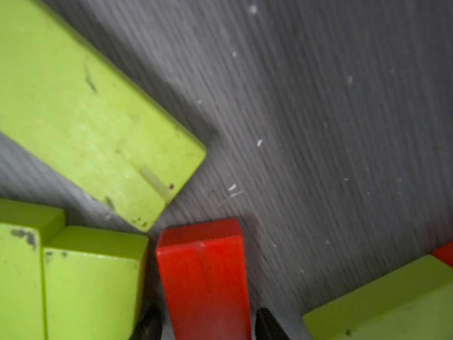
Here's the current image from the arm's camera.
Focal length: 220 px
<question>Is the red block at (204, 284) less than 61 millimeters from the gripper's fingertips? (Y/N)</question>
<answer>Y</answer>
